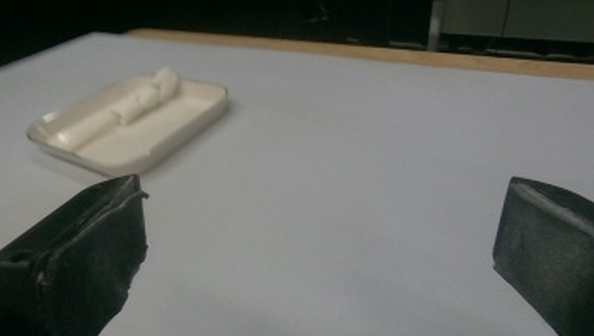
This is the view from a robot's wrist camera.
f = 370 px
how far is the point at 386,67 from the point at 555,21 in real life
Answer in a sentence.
The direct distance between the point at 555,21 and the point at 386,67 works out to 144.1 cm.
Which is the more faraway one, the point at 555,21 or the point at 466,128? Answer in a sentence.
From the camera's viewpoint, the farther of the point at 555,21 and the point at 466,128 is the point at 555,21.
Distance of the point at 386,67 from the lens? Answer in a sentence.
Measured from the camera, the point at 386,67 is 42.5 cm away.
How far is the point at 381,316 from me, looking through this camera? Answer in a sentence.
From where the picture was taken, the point at 381,316 is about 18.2 cm away.
Need the farther of the point at 145,60 and the point at 256,335 from the camera. Answer in a sentence.
As for the point at 145,60 and the point at 256,335, the farther away is the point at 145,60.
Check whether the distance from the camera to the point at 246,266 is below 50 cm.
yes
